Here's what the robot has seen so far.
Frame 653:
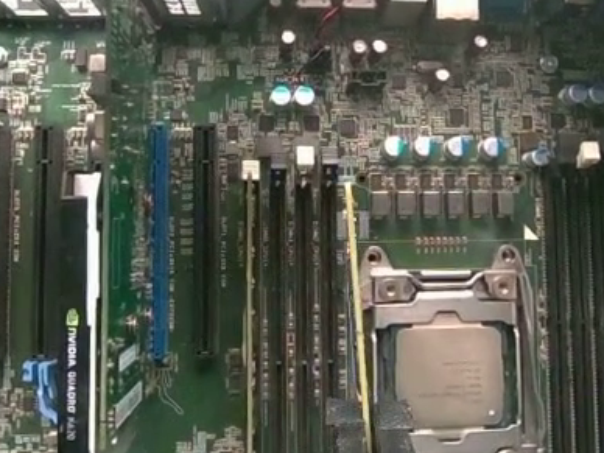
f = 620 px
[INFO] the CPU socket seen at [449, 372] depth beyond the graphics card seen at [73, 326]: 7 centimeters.
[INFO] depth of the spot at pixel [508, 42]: 26 centimeters.
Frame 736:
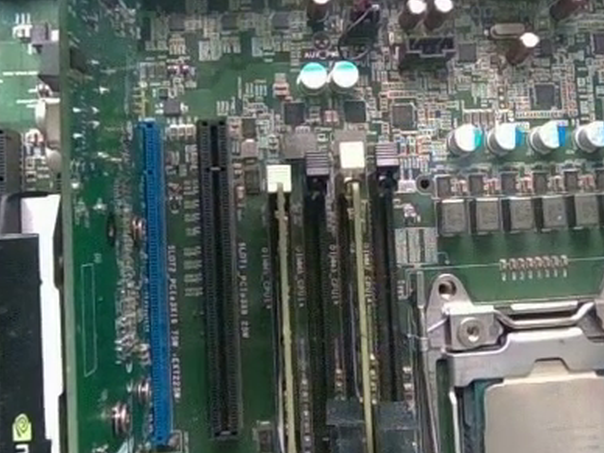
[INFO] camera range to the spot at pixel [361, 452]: 14 centimeters.
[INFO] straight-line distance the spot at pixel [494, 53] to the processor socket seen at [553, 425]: 11 centimeters.
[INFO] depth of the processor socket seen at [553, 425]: 18 centimeters.
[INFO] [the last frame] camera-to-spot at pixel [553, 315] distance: 19 centimeters.
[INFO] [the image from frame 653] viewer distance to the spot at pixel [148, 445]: 25 centimeters.
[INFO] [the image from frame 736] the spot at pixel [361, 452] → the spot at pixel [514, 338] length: 7 centimeters.
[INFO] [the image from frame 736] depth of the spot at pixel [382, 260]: 18 centimeters.
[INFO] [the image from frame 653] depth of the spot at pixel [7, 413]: 25 centimeters.
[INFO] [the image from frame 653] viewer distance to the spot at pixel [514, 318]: 25 centimeters.
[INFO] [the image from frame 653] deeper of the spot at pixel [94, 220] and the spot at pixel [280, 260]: The spot at pixel [280, 260].
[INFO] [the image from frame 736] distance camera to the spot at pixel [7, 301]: 11 centimeters.
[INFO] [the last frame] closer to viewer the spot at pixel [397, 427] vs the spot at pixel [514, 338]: The spot at pixel [397, 427].
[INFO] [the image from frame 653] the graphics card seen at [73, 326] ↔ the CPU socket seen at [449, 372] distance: 14 centimeters.
